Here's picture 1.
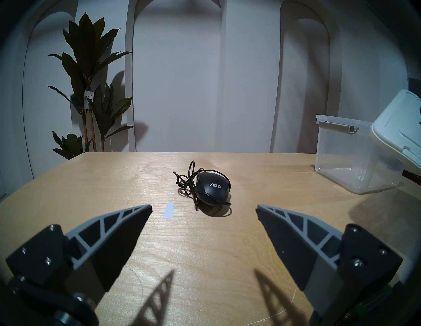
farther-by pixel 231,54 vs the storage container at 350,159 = 0.91 m
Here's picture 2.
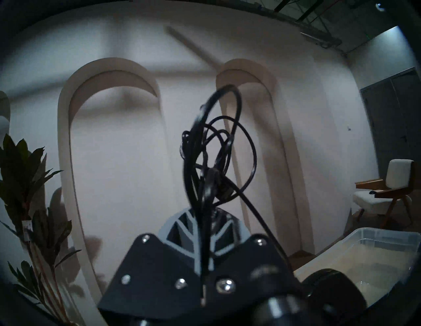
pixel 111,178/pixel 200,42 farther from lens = pixel 200,42
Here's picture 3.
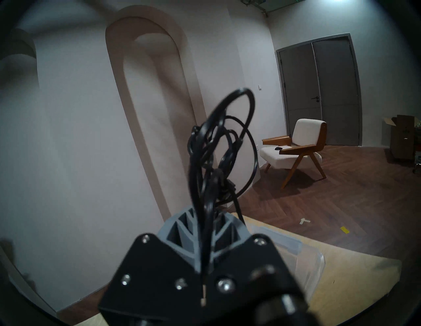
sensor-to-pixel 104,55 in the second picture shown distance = 1.15 m
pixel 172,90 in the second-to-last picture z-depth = 1.29 m
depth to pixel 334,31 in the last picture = 2.35 m
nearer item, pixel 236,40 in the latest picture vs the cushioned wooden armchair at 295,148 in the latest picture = the cushioned wooden armchair at 295,148 in the latest picture
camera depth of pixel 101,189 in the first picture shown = 0.30 m
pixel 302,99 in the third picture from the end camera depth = 1.62 m
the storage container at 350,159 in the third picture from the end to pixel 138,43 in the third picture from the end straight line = 1.69 m
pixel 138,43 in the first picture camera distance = 1.26 m
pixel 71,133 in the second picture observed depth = 1.17 m
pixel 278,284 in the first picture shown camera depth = 0.14 m
